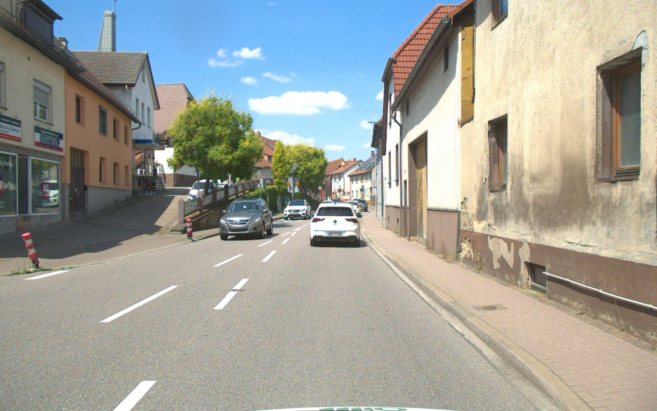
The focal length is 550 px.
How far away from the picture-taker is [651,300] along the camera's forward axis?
5.26 metres

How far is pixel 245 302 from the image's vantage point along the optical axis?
842cm

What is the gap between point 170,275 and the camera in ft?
37.8

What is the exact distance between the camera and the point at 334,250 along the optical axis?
1752cm

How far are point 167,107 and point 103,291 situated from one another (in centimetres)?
5187

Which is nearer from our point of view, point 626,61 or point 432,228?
point 626,61

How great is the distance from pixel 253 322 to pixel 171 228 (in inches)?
838

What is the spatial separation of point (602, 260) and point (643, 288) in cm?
76

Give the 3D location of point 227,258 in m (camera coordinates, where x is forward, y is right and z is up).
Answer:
(15.07, -2.89, -1.46)

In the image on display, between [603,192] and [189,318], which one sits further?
[189,318]

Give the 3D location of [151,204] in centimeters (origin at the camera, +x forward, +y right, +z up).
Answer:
(3612, -1191, -13)

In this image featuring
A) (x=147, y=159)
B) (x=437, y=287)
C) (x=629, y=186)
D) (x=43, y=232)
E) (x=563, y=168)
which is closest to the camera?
(x=629, y=186)

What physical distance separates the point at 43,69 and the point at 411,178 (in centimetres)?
1546

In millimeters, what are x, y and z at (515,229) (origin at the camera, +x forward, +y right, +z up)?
(8806, 2893, -423)

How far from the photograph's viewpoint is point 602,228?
6.18 meters

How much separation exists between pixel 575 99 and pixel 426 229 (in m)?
12.3

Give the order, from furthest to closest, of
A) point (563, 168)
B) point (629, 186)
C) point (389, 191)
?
point (389, 191) → point (563, 168) → point (629, 186)

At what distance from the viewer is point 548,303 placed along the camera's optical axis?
7.28m

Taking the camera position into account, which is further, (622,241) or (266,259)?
(266,259)

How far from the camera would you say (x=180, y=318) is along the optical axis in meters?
7.28

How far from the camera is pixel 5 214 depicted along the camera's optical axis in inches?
780

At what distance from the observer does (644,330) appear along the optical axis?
17.6 ft

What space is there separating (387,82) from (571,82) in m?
21.6
